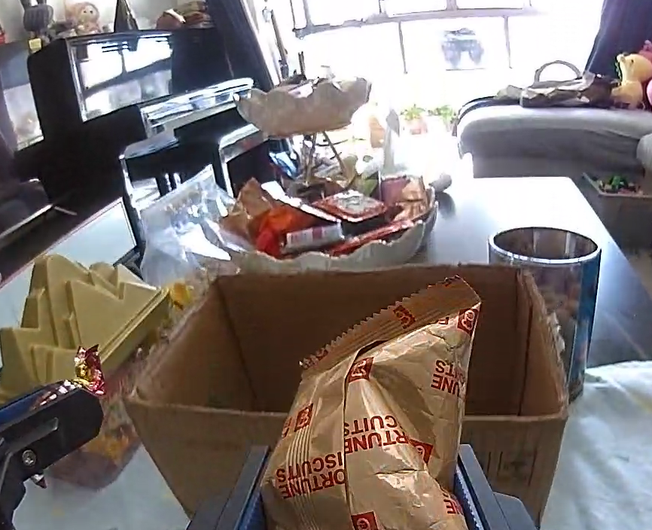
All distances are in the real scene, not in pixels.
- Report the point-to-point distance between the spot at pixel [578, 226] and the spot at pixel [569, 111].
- I get 129.8 cm.
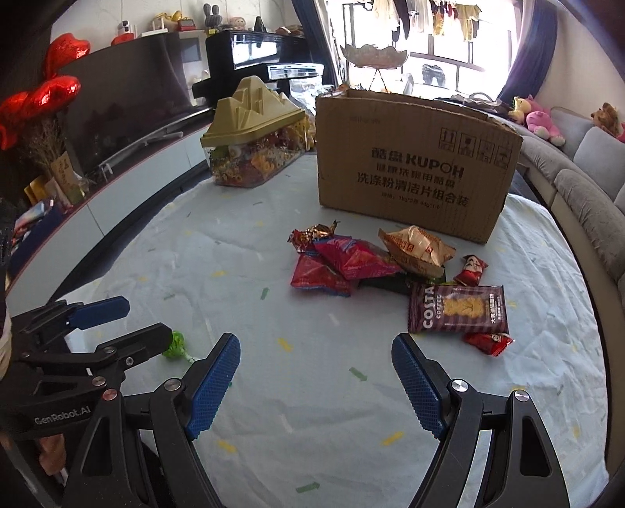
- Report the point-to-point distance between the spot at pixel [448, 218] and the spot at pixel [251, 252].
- I get 23.8 cm.
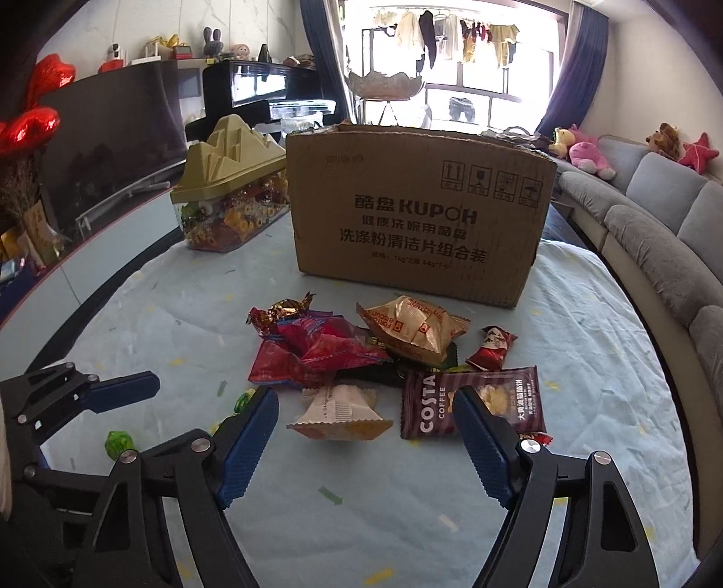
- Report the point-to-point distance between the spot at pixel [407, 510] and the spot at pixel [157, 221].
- I get 140.6 cm.
